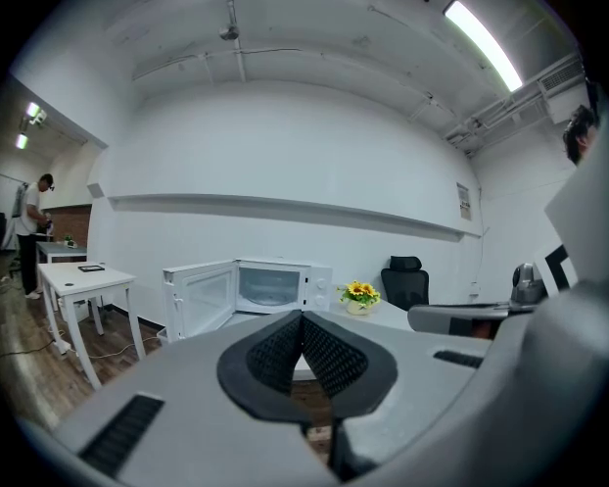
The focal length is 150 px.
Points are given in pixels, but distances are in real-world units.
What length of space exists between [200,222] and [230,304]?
1072mm

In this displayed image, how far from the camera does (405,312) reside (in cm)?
72.3

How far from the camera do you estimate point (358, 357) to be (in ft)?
0.191

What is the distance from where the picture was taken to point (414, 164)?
1.478 meters

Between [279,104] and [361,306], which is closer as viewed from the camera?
[361,306]

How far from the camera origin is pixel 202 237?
125.5 cm

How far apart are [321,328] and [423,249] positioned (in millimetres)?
2119

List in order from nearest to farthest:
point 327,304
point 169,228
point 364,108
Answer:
point 327,304 → point 169,228 → point 364,108

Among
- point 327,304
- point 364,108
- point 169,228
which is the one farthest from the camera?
point 364,108

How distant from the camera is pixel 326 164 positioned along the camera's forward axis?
1.288 m

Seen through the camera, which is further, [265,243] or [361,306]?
[265,243]

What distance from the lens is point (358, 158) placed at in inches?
53.03

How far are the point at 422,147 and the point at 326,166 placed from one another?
5.257 ft

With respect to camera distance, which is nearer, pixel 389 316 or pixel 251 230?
pixel 389 316

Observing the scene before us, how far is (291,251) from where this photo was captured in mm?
1372

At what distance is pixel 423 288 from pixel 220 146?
8.022 feet

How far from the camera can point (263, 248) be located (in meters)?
1.338

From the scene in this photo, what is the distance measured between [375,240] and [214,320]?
5.028 feet

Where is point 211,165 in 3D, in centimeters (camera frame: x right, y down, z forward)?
(-85.3, -72.3, 113.6)

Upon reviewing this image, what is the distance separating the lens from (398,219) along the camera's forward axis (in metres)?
1.490

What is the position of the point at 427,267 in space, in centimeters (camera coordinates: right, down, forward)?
(158.3, 32.1, 158.3)

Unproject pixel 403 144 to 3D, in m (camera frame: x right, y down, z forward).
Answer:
(1.273, -1.259, 1.469)

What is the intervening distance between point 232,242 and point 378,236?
1.483m
